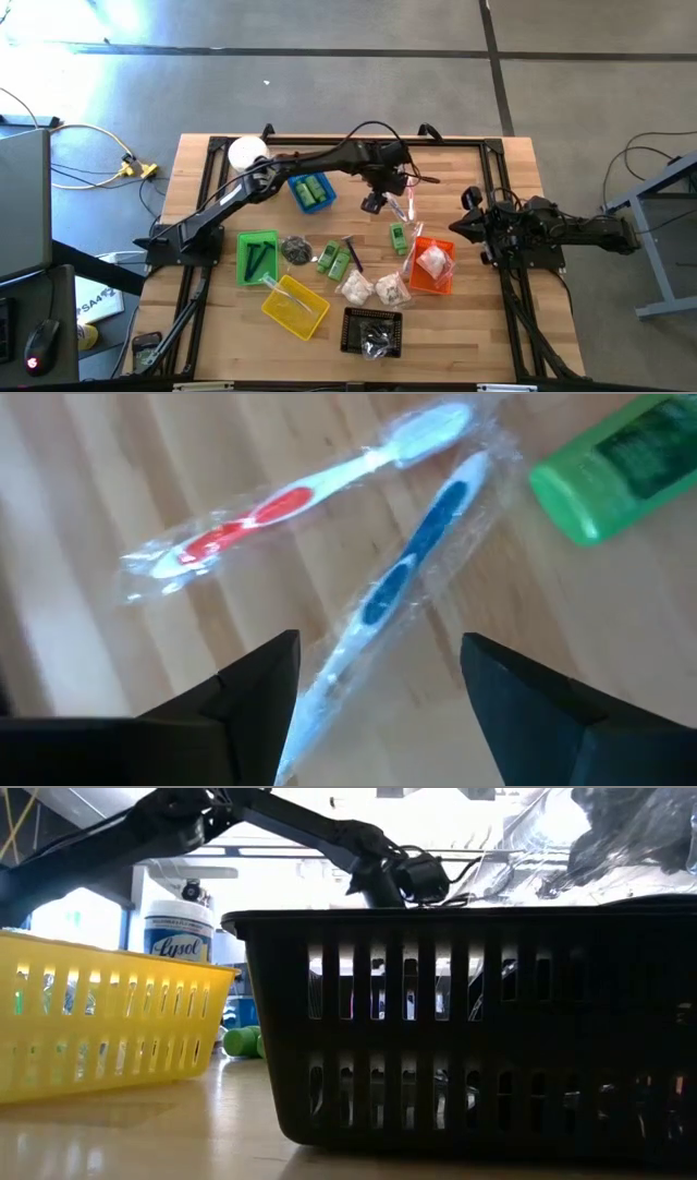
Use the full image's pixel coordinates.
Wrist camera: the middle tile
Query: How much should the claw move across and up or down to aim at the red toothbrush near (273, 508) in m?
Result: left 0.044 m, up 0.038 m
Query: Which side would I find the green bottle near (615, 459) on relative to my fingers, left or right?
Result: right
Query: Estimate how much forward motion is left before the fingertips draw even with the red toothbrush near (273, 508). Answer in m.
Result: 0.062 m
